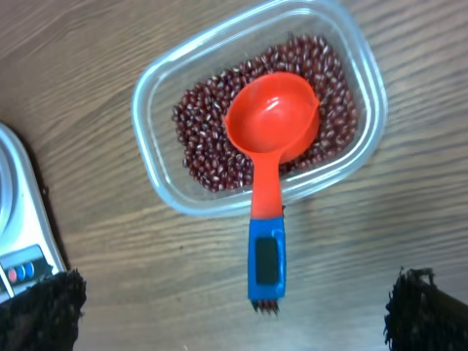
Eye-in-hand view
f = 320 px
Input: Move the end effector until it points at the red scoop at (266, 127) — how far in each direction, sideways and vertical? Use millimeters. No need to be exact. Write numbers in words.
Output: Right by nineteen millimetres; up by five millimetres
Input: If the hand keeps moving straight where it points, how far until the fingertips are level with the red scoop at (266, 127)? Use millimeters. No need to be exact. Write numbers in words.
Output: One hundred fifty-seven millimetres
